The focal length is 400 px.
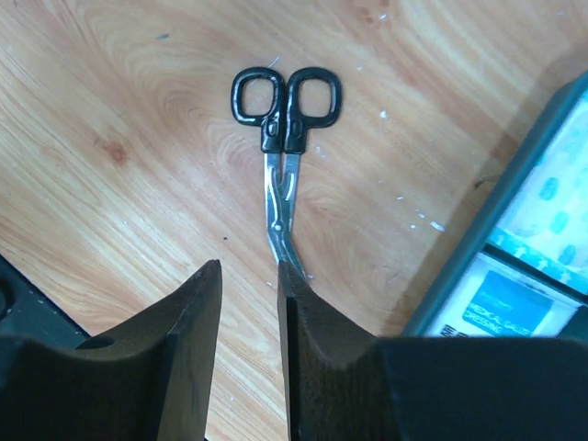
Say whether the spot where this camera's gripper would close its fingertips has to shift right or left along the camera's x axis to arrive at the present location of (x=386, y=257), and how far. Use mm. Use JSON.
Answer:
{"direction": "right", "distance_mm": 71}

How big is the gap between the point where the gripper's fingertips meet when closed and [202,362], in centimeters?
4.7

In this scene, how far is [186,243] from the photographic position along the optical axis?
247mm

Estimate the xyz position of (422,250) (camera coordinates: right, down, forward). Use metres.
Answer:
(0.074, 0.017, 0.235)

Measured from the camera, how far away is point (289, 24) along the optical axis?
218 millimetres

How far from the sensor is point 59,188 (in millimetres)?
248

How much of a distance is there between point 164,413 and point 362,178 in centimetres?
18.3

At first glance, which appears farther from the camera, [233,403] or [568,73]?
[233,403]

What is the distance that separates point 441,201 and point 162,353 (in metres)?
0.20

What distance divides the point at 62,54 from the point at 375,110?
0.19 metres

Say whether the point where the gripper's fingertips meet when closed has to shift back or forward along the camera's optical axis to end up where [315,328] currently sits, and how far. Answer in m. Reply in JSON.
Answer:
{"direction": "back", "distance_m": 0.065}

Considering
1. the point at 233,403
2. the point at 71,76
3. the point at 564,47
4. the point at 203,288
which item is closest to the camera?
the point at 203,288

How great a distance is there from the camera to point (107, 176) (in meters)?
0.24

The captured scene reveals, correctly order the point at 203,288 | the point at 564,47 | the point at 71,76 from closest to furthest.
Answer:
the point at 203,288 < the point at 564,47 < the point at 71,76

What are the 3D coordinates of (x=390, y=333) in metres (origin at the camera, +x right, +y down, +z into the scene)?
(0.058, 0.069, 0.246)

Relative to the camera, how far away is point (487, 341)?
3.5cm

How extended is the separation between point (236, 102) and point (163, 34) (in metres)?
0.06

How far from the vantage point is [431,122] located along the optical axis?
8.71 inches

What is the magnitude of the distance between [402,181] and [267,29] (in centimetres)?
11.4

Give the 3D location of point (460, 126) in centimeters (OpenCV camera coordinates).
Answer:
(9.0, -5.1, 22.0)

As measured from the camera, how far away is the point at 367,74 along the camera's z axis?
219 millimetres

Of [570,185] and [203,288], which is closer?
[203,288]

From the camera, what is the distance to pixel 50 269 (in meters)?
0.26

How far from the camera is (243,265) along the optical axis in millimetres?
246

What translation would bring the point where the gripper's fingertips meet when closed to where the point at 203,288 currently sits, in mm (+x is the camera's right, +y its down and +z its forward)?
(-8, 0, -39)

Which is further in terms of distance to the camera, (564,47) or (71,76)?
(71,76)

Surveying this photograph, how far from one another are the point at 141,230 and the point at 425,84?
0.19 metres
